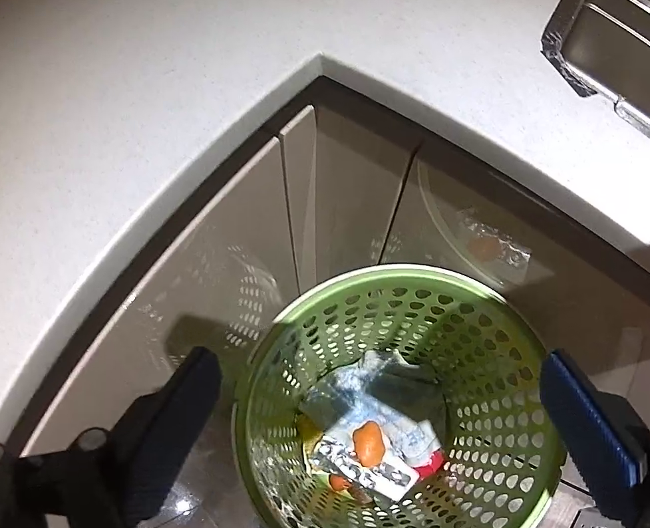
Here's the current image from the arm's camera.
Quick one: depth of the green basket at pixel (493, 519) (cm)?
28.6
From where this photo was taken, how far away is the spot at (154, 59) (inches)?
8.7
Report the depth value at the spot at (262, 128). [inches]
9.6
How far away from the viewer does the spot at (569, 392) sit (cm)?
8.5
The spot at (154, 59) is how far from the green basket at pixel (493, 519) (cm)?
44.2
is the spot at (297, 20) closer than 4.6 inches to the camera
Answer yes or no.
No.
